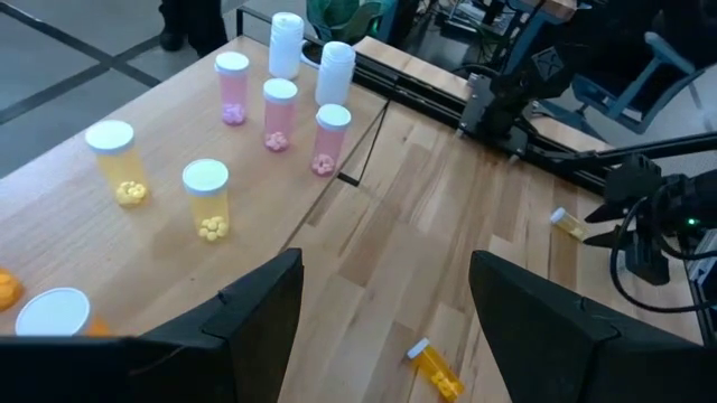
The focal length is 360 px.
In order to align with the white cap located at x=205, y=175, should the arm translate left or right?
left
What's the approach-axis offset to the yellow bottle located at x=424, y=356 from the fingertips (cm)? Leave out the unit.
20.5
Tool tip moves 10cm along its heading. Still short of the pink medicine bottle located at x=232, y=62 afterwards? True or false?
true
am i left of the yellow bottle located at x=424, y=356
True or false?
true
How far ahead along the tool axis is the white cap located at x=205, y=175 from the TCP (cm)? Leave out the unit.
11.6
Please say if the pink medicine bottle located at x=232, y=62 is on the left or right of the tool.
left
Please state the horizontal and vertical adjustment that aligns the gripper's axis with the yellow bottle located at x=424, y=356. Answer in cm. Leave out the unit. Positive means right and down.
[5.5, 22.2]
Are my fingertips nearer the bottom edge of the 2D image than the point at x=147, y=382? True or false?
false
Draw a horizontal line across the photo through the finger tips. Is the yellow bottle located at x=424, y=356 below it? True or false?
true
